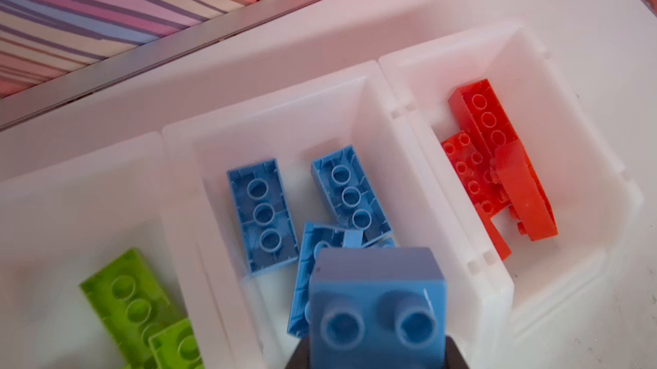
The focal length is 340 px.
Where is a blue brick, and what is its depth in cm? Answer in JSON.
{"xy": [376, 290], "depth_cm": 7.1}
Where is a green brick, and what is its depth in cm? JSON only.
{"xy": [173, 343], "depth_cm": 18.5}
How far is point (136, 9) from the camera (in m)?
0.262
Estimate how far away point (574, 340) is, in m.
0.255
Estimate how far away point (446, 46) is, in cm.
22.0
